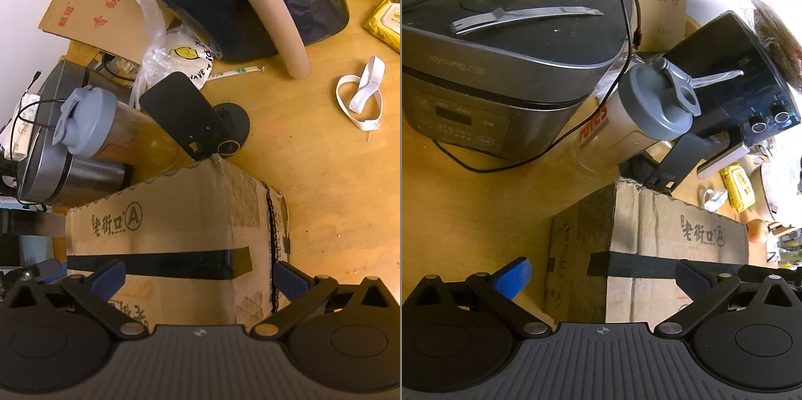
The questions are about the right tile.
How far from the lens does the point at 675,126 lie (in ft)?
0.679

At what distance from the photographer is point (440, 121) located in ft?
0.556

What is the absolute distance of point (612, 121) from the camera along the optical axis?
0.774 feet

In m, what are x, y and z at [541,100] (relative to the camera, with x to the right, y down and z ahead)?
(-0.044, -0.075, 0.155)

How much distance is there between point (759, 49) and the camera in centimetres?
23.8

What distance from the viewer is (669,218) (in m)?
0.187

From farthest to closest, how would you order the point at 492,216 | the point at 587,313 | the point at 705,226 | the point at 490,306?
1. the point at 492,216
2. the point at 705,226
3. the point at 587,313
4. the point at 490,306

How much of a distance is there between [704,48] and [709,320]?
46.6cm

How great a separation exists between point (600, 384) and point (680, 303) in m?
0.154

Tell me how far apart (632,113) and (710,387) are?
214 mm

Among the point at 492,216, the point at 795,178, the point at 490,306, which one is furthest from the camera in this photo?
the point at 795,178

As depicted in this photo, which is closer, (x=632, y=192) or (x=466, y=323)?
(x=466, y=323)

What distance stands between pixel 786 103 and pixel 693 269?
37.7 centimetres

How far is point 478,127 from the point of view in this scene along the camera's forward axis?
179mm

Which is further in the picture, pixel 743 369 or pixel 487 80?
pixel 487 80

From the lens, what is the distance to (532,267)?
271 mm

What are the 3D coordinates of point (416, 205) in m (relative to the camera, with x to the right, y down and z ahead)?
(-0.225, 0.004, 0.211)

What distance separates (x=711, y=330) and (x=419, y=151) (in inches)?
13.18

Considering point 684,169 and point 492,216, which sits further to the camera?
point 684,169

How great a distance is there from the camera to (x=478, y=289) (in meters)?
0.078

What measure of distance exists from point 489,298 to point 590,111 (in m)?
0.357

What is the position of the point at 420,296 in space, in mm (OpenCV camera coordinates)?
(-73, 38, 64)

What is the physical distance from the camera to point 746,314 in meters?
0.058
